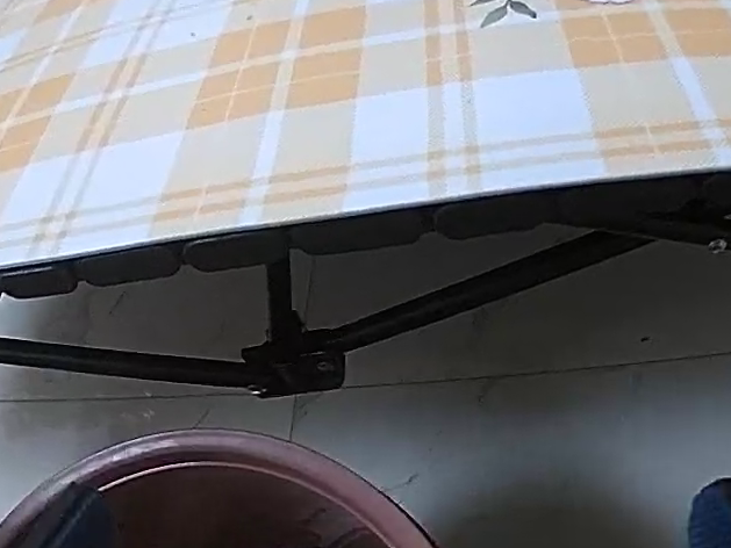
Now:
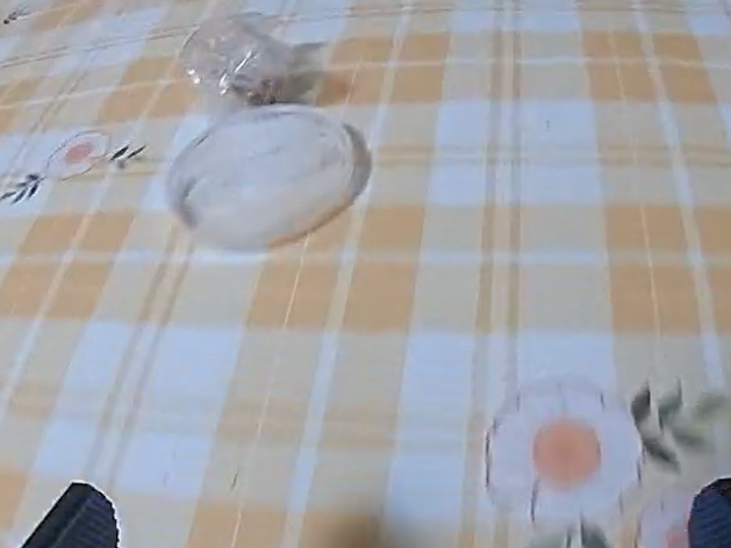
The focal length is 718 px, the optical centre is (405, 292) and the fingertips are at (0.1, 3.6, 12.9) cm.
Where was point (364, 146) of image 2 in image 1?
out of view
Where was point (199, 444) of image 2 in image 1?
[220, 12]
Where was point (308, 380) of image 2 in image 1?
out of view
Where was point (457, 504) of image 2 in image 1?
out of view
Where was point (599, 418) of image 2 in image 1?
out of view
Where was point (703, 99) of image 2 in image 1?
out of view
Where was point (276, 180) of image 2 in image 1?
out of view
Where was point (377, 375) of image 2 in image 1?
out of view
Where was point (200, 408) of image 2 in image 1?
[219, 1]
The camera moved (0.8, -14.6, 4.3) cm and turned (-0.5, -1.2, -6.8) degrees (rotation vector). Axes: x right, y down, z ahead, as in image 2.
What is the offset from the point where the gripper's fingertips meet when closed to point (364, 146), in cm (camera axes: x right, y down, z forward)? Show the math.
Same point in image 1: out of view, so can't triangulate
Estimated depth: about 25.1 cm
Right of the camera = (x - centre x) * depth / focal length = (364 - 405) * 25.1 / 718 = -1.4 cm
Down from the camera = (y - centre y) * depth / focal length = (146 - 292) * 25.1 / 718 = -5.1 cm
From the fingertips = (right, down, depth) - fingertips = (-1.4, -5.1, 25.1) - (0.1, 3.6, 12.9) = (-1.5, -8.7, 12.2) cm
Between the fingers? no
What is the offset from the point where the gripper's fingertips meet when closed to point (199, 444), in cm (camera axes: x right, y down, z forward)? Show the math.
Same point in image 1: (220, 12)
Lens distortion: too large to triangulate
Estimated depth: about 18.5 cm
Right of the camera: about -5.6 cm
Down from the camera: about 4.1 cm
From the fingertips = (right, down, depth) - fingertips = (-5.6, 4.1, 18.5) - (0.1, 3.6, 12.9) = (-5.7, 0.5, 5.6) cm
Between the fingers? no
